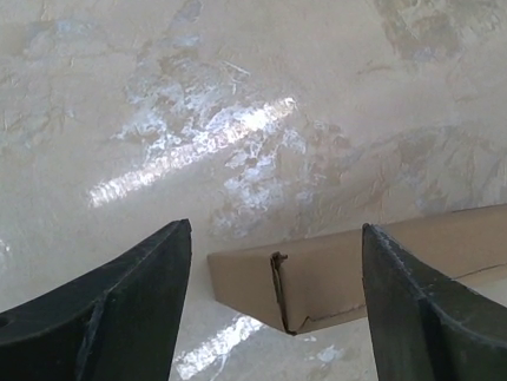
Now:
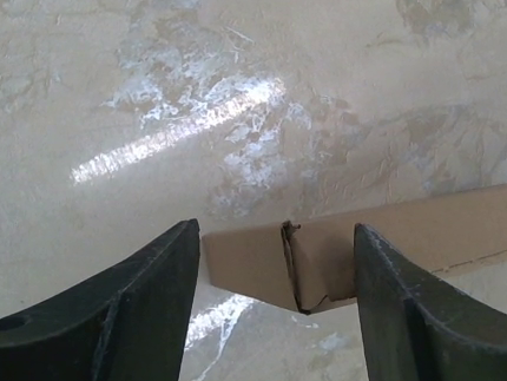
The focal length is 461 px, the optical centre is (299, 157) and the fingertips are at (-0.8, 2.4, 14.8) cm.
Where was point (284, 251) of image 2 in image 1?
[273, 279]
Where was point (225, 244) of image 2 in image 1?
[226, 262]
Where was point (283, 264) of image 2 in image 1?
[273, 290]
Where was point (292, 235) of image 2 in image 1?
[281, 265]
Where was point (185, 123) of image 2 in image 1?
[188, 151]
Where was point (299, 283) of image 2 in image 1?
[286, 306]
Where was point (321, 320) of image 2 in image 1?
[318, 333]
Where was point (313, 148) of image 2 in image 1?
[307, 171]
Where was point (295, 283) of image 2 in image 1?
[282, 307]
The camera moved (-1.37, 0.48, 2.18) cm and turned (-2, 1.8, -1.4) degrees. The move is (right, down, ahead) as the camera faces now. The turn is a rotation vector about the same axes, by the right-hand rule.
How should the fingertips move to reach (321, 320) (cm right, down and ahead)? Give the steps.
Match in image 1: (318, 333)
Lens distortion: small
With the camera's turn undone = (318, 333) rotated by (2, -1.8, 1.4) degrees = (299, 315)
Parallax in x = 299 - 321 = -22 px
Pixels from centre = 299 - 299 = 0 px
Depth = (focal length * move right - pixels from centre * move ahead) / parallax = (461 * (-1.37) - 0 * 2.18) / (-22) = (-631.57 - 0) / (-22) = -631.57 / (-22) = 28.7 cm
Right of the camera = (x - centre x) * depth / focal length = (321 - 299) * 28.7 / 461 = 1.4 cm
Down from the camera = (y - centre y) * depth / focal length = (320 - 157) * 28.7 / 461 = 10.1 cm
From the fingertips = (right, down, depth) - fingertips = (1.4, 10.1, 28.7) - (-0.8, 2.4, 14.8) = (2.2, 7.7, 13.9) cm
Between the fingers? no
